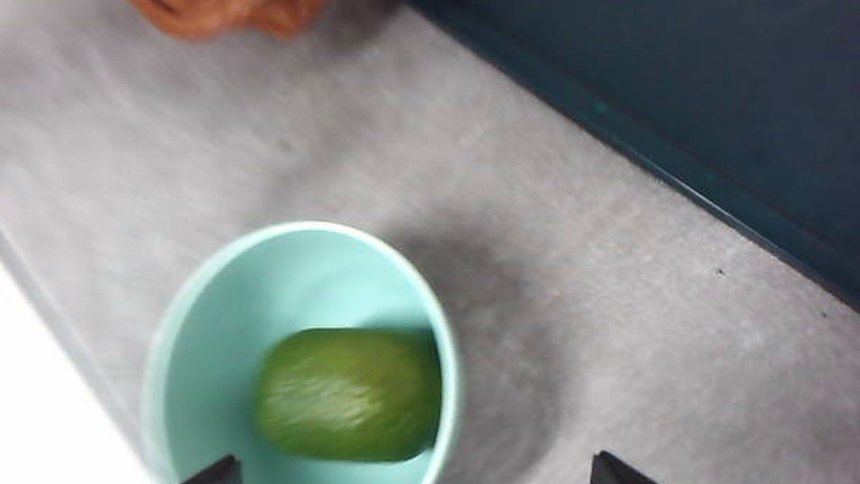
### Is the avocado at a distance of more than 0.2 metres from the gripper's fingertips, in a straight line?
No.

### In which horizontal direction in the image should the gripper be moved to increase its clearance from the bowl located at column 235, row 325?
Right.

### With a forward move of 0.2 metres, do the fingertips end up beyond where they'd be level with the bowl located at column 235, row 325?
Yes.

